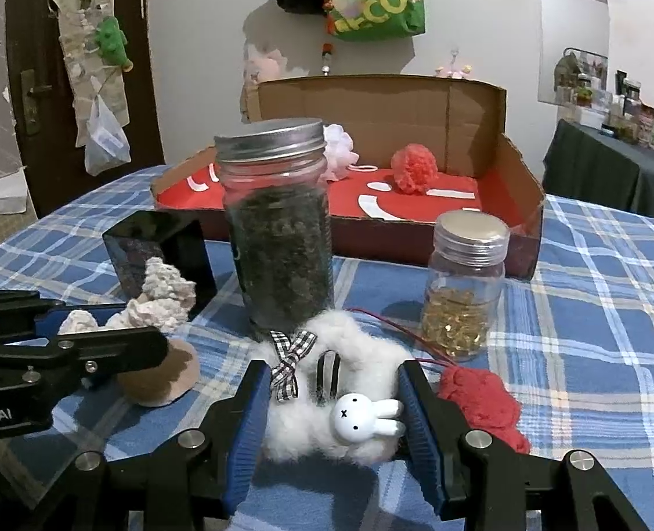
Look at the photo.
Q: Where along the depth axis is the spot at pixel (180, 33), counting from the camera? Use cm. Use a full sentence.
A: Judging by eye, the spot at pixel (180, 33) is 134.4 cm from the camera.
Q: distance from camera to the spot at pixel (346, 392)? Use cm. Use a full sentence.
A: Judging by eye, the spot at pixel (346, 392) is 11.5 cm from the camera.
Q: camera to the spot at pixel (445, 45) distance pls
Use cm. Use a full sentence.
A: Seen from the camera, the spot at pixel (445, 45) lies at a depth of 109.3 cm.
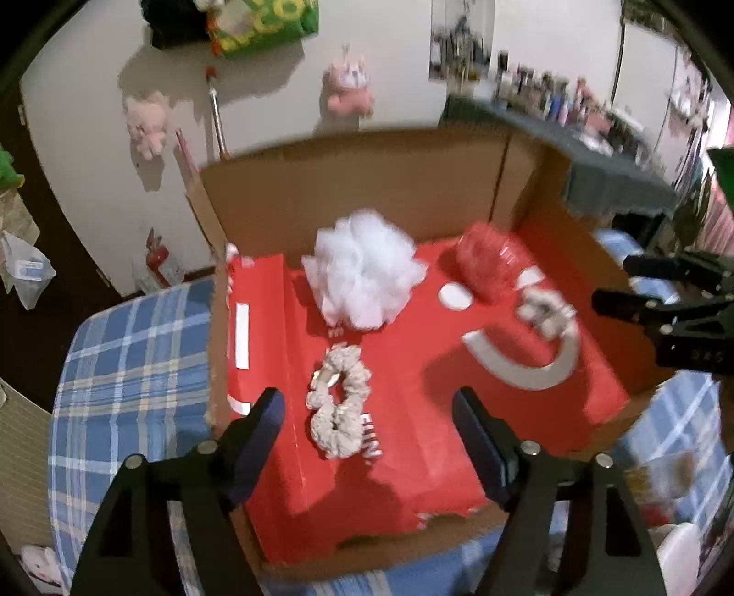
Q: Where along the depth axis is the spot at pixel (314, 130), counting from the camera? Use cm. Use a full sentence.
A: Judging by eye, the spot at pixel (314, 130) is 90.8 cm from the camera.
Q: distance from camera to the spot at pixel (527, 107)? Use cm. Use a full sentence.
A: Judging by eye, the spot at pixel (527, 107) is 73.5 cm from the camera.
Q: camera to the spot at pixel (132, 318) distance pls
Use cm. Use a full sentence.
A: Seen from the camera, the spot at pixel (132, 318) lies at a depth of 26.2 cm.
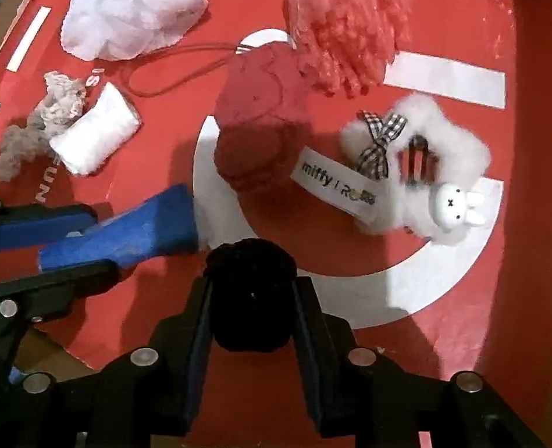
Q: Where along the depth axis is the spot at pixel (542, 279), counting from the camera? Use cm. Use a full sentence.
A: Judging by eye, the spot at pixel (542, 279) is 10.3 cm from the camera.
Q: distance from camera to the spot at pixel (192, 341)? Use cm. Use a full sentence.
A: Judging by eye, the spot at pixel (192, 341) is 8.5 cm from the camera.
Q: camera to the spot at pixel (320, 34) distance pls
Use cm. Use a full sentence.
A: Seen from the camera, the spot at pixel (320, 34) lies at a depth of 12.6 cm.
